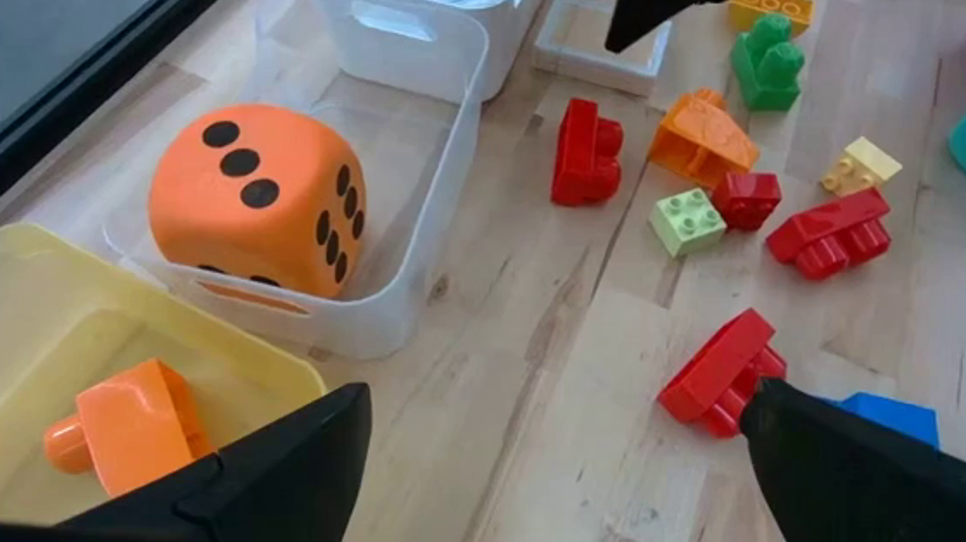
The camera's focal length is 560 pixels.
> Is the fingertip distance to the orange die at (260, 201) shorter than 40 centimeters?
yep
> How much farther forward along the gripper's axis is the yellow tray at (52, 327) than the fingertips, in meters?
approx. 0.184 meters
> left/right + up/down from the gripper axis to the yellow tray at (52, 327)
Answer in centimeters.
25.9 centimeters left; 5.9 centimeters down
